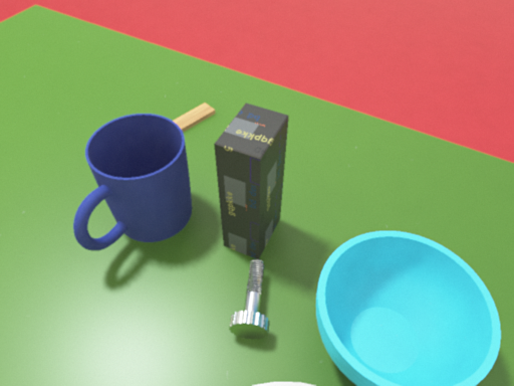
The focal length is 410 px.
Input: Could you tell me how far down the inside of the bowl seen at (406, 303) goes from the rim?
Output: 2.3 inches
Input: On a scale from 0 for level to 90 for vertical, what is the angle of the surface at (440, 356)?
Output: 49 degrees
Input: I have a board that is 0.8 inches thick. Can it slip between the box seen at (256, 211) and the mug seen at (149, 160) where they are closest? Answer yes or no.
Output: yes
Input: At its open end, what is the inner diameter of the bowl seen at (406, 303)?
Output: 4.1 inches
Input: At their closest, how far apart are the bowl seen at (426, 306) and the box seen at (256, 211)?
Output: 2.3 inches
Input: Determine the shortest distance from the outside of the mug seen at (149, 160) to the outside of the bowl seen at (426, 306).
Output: 5.2 inches
